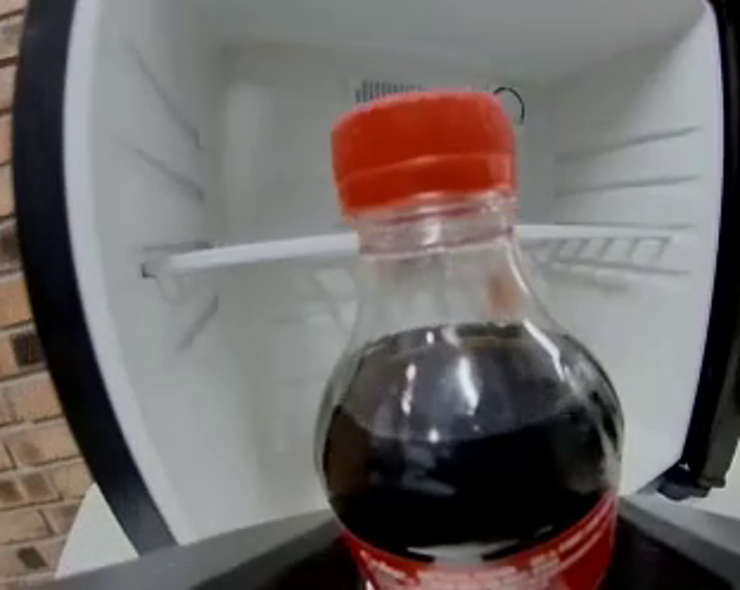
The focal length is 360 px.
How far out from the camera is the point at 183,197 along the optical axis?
0.21m

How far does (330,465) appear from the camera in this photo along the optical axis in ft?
0.27

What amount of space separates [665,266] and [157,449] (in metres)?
0.37

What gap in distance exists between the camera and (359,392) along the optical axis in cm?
7.9

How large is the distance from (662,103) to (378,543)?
0.36 m

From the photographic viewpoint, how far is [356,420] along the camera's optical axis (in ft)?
0.25

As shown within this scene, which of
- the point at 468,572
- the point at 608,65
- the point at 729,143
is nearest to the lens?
the point at 468,572

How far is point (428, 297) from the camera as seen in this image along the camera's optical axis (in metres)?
0.08

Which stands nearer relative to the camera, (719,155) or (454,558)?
(454,558)

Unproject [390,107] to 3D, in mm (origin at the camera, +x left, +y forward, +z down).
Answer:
(-3, 69, -38)

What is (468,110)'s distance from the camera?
0.07 m

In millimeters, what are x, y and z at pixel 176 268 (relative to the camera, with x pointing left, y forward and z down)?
(82, 152, -12)

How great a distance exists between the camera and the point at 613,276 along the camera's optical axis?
11.76 inches

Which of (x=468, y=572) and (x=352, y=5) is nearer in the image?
(x=468, y=572)

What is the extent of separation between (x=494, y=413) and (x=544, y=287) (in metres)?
0.38

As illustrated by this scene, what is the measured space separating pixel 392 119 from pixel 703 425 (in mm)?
361

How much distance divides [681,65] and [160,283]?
0.39 metres

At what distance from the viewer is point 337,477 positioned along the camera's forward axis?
0.08m

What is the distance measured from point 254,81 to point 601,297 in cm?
38.0

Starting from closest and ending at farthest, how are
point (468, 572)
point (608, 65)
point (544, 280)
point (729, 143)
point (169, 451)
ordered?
point (468, 572), point (169, 451), point (729, 143), point (608, 65), point (544, 280)

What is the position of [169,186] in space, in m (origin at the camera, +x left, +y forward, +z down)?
(0.108, 0.188, -0.058)

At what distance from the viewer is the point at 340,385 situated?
8.7 centimetres

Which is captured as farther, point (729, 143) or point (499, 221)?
point (729, 143)
